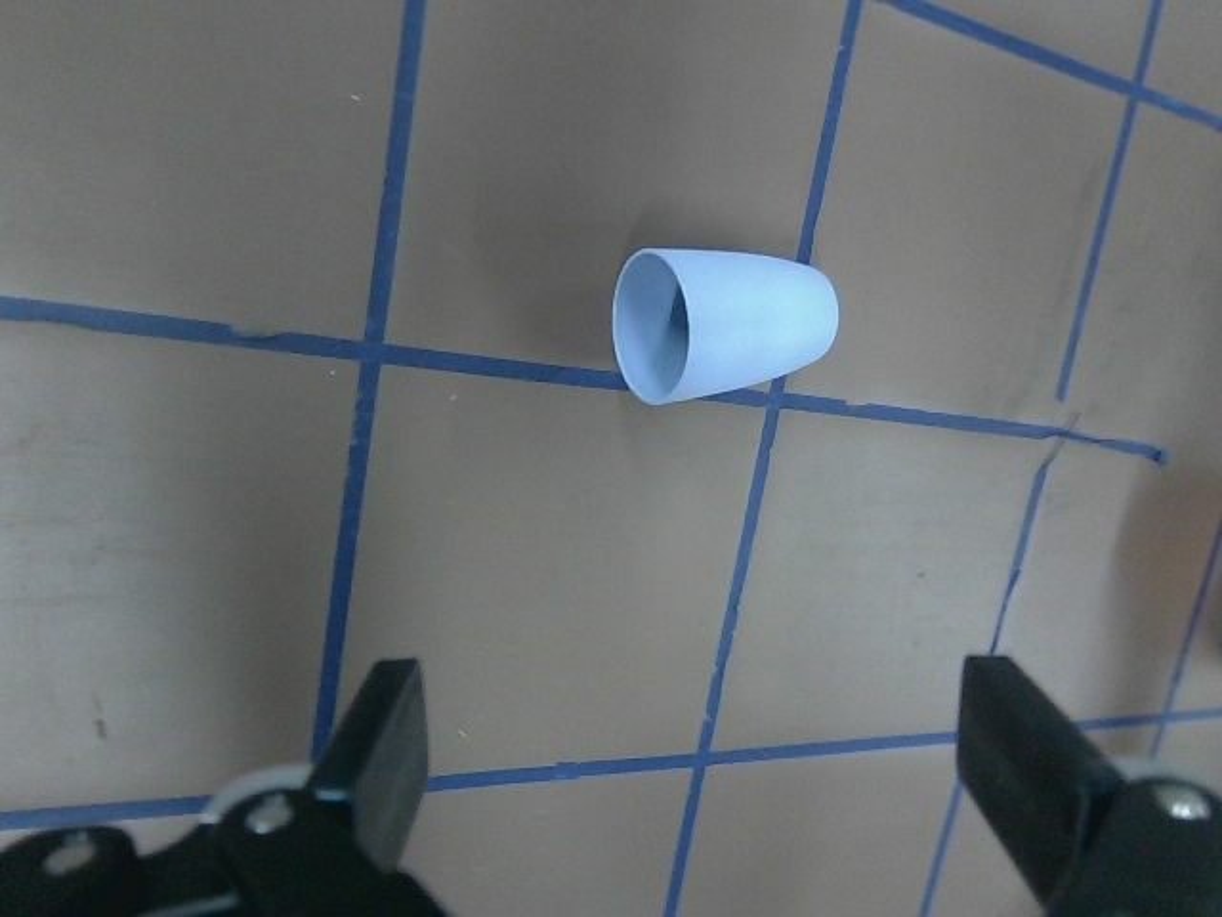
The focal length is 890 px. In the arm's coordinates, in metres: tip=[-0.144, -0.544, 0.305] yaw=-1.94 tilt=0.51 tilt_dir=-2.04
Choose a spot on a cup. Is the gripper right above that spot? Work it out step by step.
Cup: pixel (707, 323)
Spot straight below the gripper: (343, 393)
Offset right in the picture ≈ 0.158 m
Offset up in the picture ≈ 0.030 m
Picture right, in the arm's axes = (cos(yaw), sin(yaw)) = (cos(-1.94), sin(-1.94)) = (-0.361, -0.933)
Picture up, in the arm's axes = (-sin(yaw), cos(yaw)) = (0.933, -0.361)
Move = offset right · picture right + offset up · picture up = 0.158 · (-0.361, -0.933) + 0.030 · (0.933, -0.361) = (-0.029, -0.158) m
Target = tip + move = (-0.144, -0.544) + (-0.029, -0.158) = (-0.173, -0.702) m
Distance to move = √((-0.029)² + (-0.158)²) = 0.161 m
Lined up (within 0.02 m)? 0.161 ≥ 0.02, so no
